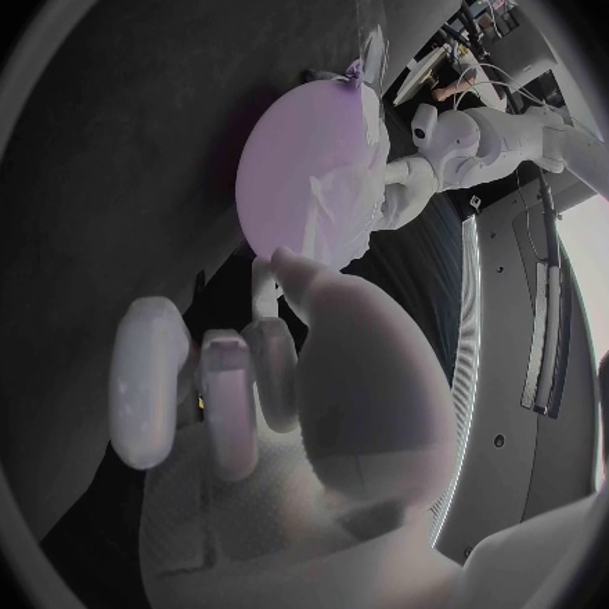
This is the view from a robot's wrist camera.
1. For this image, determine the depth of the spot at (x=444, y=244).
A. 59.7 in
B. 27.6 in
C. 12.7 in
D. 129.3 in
A
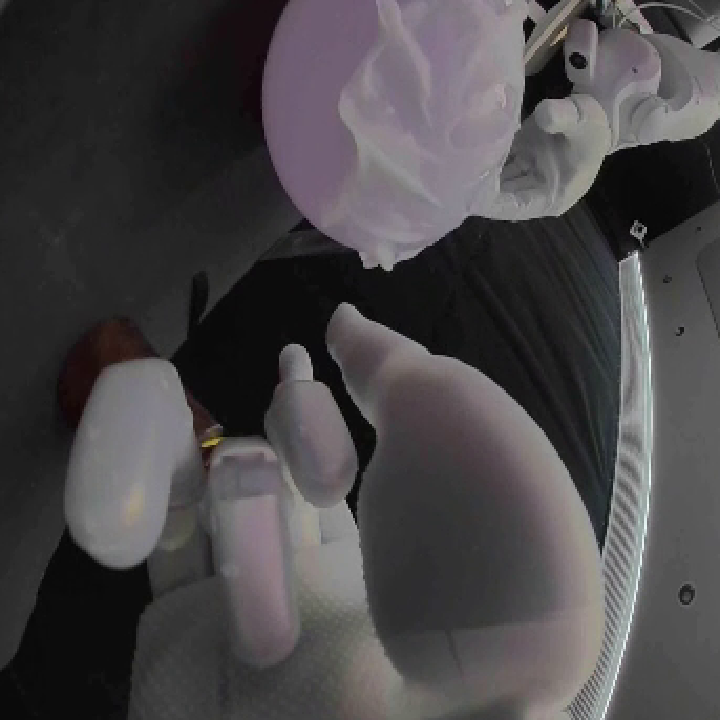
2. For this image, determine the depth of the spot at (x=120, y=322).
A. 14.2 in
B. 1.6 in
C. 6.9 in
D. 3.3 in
C
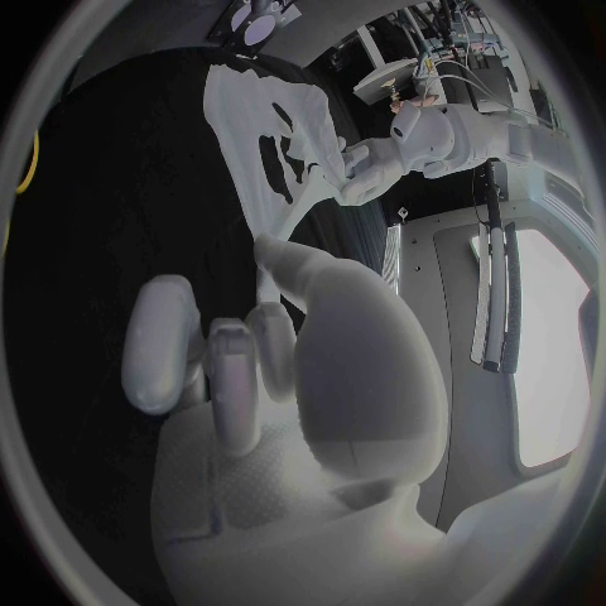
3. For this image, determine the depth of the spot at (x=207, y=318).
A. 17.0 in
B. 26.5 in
A
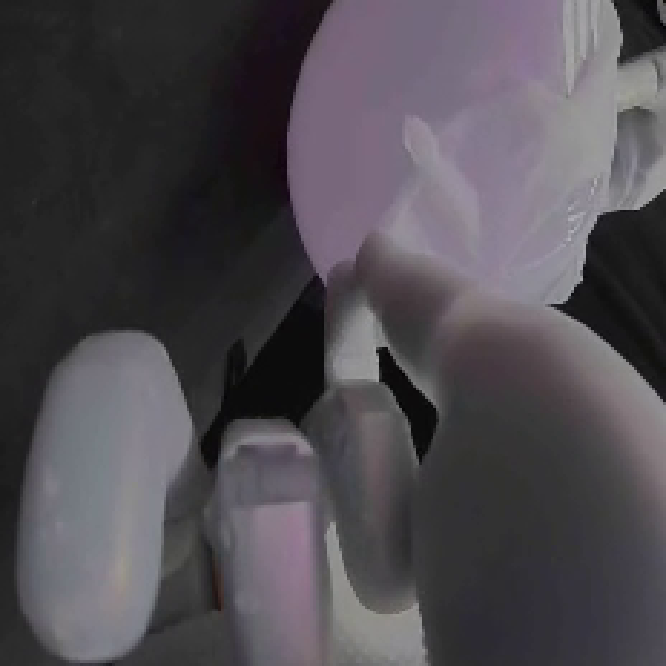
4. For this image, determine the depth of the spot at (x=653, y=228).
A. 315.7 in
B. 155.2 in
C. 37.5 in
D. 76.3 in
C
